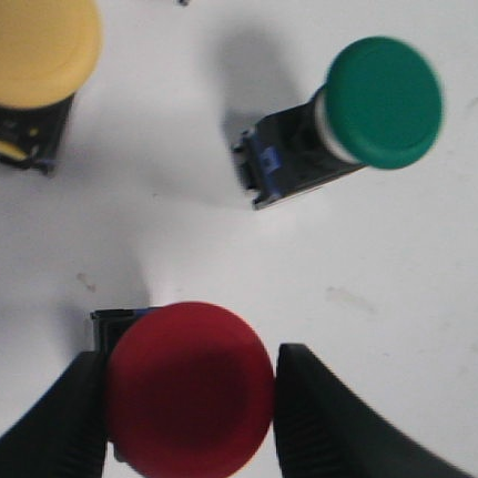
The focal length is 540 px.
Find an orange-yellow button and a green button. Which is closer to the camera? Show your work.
Orange-yellow button: at (23, 54), depth: about 13.4 cm
Green button: at (383, 94), depth: about 15.8 cm
Comparison: 13.4 < 15.8
Closer to the camera: orange-yellow button
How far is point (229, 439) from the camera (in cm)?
10.8
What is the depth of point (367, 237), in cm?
24.1
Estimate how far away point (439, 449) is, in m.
0.24
